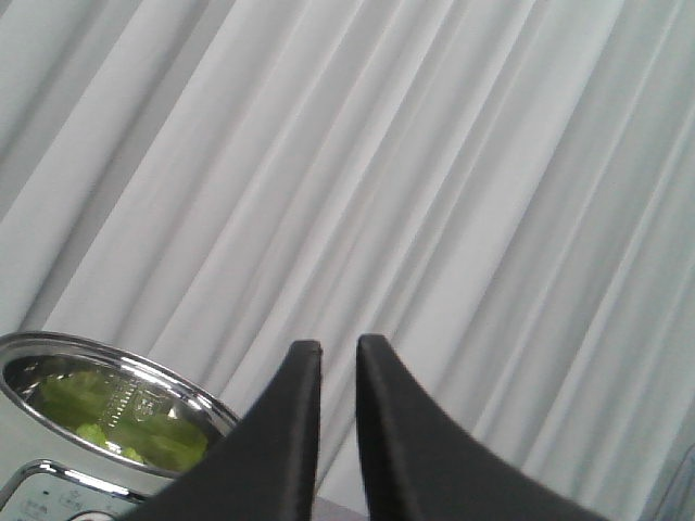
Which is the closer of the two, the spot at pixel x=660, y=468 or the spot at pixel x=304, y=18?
The spot at pixel x=304, y=18.

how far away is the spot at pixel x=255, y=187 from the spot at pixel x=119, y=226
7.8 in.

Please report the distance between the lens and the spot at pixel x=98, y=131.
29.6 in.

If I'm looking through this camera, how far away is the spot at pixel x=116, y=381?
21.6 in.

